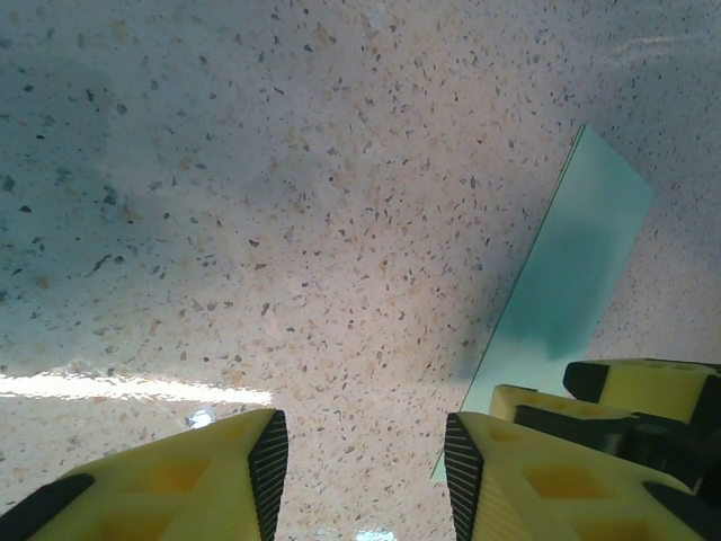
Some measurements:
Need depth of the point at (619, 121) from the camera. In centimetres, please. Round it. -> 23 centimetres
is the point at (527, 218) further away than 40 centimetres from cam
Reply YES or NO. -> NO
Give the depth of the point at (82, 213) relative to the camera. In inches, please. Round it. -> 4 inches
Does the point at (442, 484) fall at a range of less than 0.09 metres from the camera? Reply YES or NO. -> NO
